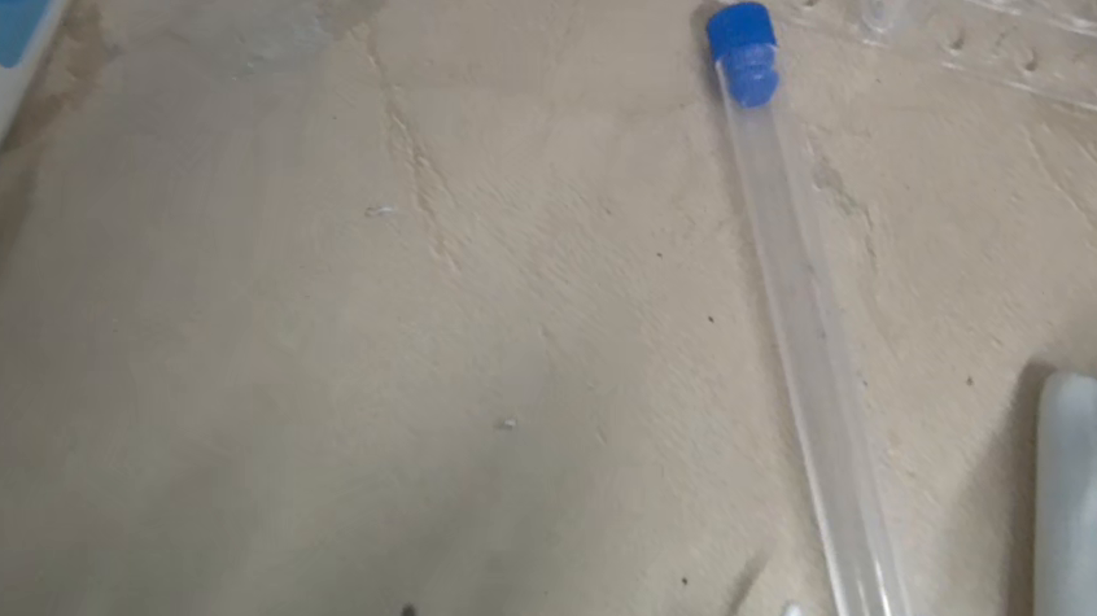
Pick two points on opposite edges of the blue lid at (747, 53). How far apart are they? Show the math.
Physical size ≈ 2.3 cm
Endpoints: (731, 6), (764, 104)
Size in pixels = sqrt((764 - 731)^2 + (104 - 6)^2) = 103 px
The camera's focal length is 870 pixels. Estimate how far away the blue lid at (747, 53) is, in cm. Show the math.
Depth = focal length * physical size / size in pixels = 870 * 2.3 / 103 = 19.4 cm
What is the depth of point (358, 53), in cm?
21.0
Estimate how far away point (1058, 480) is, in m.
0.179
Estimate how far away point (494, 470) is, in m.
0.183
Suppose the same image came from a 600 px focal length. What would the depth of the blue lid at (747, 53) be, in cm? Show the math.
Depth = focal length * physical size / size in pixels = 600 * 2.3 / 103 = 13.4 cm
